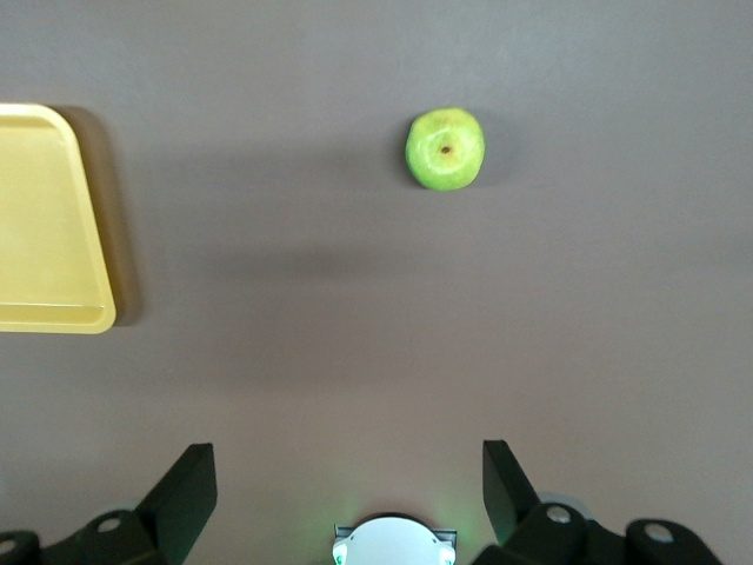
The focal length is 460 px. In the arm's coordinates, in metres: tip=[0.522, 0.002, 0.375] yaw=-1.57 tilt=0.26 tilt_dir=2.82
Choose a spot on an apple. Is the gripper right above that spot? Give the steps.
Apple: pixel (445, 150)
Going straight down, the gripper lands at: (393, 220)
Error right in the image ≈ 0.050 m
Error up in the image ≈ 0.081 m
Image right, in the arm's axes = (cos(yaw), sin(yaw)) = (cos(-1.57), sin(-1.57)) = (0.001, -1.000)
Image up, in the arm's axes = (-sin(yaw), cos(yaw)) = (1.000, 0.001)
Move = error right * image right + error up * image up = 0.050 * (0.001, -1.000) + 0.081 * (1.000, 0.001) = (0.081, -0.050) m
Goal = tip + move = (0.522, 0.002) + (0.081, -0.050) = (0.603, -0.048) m
Distance to move = sqrt(0.081^2 + (-0.050)^2) = 0.095 m
Lined up (within 0.02 m)? 0.095 >= 0.02, so no
